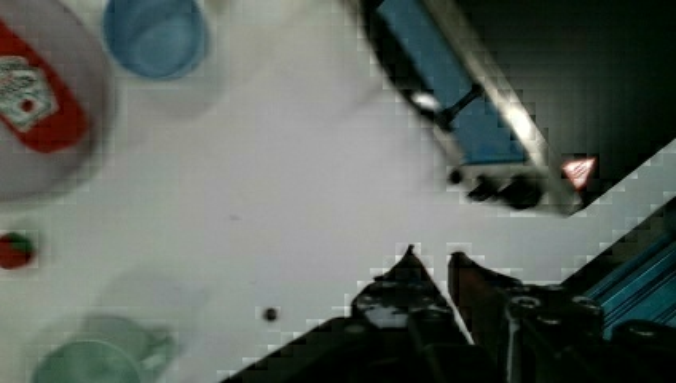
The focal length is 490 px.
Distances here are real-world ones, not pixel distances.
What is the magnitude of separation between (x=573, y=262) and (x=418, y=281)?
50.1 cm

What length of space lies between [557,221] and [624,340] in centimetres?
50.5

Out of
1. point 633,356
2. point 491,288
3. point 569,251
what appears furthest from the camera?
point 569,251

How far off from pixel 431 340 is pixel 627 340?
4.3 centimetres

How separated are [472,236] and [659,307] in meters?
0.23

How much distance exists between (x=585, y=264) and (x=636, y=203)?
0.298ft

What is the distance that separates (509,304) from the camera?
4.84 inches

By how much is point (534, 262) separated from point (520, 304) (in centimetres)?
48.8

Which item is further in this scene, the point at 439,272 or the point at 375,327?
the point at 439,272

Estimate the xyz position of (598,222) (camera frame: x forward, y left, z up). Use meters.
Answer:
(0.571, -0.293, -0.042)

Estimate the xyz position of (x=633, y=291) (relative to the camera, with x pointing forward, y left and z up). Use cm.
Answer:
(57.8, -33.8, -12.3)

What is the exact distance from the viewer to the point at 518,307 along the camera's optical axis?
0.12 metres

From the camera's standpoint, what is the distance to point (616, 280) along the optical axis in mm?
581

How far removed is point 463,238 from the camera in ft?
1.90

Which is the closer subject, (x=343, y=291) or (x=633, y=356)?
(x=633, y=356)

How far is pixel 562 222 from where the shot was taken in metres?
0.57

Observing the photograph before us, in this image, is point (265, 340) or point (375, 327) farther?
point (265, 340)

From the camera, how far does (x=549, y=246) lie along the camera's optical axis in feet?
1.88

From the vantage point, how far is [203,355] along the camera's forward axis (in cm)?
58.8

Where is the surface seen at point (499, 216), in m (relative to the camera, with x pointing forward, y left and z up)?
(0.578, -0.181, -0.035)

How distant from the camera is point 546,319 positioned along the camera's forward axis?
11.2 cm

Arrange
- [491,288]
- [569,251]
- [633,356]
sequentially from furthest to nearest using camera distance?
[569,251] → [491,288] → [633,356]

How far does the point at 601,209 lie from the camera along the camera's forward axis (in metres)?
0.57
